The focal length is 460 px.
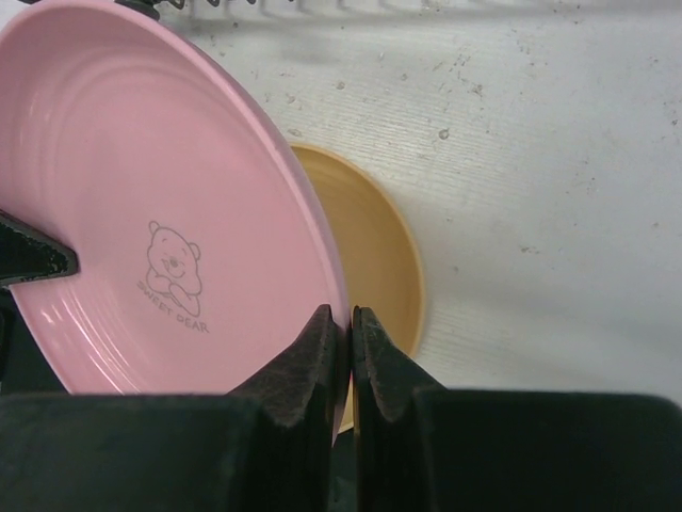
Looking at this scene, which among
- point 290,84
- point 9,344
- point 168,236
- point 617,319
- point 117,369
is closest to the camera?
point 168,236

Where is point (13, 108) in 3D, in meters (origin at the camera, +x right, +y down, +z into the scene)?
(-0.128, -0.058, 0.182)

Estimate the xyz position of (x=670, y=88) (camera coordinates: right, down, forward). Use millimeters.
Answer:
(188, -96, 256)

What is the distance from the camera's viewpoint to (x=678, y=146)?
0.841 ft

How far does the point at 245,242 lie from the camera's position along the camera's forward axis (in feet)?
0.532

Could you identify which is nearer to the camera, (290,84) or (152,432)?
(152,432)

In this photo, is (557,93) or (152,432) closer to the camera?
(152,432)

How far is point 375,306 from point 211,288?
145 millimetres

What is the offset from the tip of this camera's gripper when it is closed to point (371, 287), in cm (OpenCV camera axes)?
(1.9, 0.3, 15.5)

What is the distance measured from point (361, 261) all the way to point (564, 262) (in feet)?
0.412

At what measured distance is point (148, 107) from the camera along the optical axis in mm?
162

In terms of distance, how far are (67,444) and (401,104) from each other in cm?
29.9

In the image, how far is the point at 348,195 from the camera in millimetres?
300

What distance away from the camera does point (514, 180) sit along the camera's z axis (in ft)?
0.932

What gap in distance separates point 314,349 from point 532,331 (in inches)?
8.82

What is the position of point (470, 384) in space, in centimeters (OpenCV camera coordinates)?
(8.5, 8.4, 29.9)

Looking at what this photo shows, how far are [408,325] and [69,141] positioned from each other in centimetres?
20.3

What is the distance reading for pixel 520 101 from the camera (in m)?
0.280

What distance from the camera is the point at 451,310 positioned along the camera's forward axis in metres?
0.300

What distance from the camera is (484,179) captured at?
0.949ft

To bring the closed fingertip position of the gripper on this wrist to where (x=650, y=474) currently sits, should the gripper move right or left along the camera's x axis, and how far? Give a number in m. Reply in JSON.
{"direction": "right", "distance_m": 0.020}

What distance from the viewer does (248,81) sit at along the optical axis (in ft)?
1.095

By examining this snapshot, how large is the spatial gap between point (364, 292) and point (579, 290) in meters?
0.132

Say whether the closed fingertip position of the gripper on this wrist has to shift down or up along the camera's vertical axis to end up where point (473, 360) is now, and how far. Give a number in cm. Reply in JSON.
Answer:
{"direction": "down", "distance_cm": 4.9}

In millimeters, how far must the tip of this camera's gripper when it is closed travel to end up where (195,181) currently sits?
70

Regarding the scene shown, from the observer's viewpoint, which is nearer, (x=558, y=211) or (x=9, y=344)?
(x=558, y=211)

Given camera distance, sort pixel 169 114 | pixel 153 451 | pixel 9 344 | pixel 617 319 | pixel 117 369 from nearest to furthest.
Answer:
pixel 153 451
pixel 169 114
pixel 117 369
pixel 617 319
pixel 9 344
